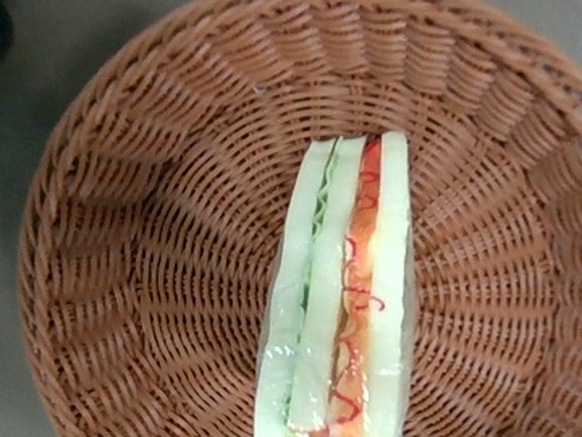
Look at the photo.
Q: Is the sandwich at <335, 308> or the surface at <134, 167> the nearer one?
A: The sandwich at <335, 308>.
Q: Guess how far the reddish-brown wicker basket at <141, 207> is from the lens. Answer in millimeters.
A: Around 326 millimeters.
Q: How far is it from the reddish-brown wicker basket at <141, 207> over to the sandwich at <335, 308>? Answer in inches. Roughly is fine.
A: Around 5 inches.
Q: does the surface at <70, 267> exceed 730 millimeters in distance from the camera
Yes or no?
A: No.
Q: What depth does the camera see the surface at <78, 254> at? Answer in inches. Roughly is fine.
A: Around 12 inches.
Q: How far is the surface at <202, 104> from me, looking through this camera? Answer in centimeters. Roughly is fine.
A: Around 30 centimeters.
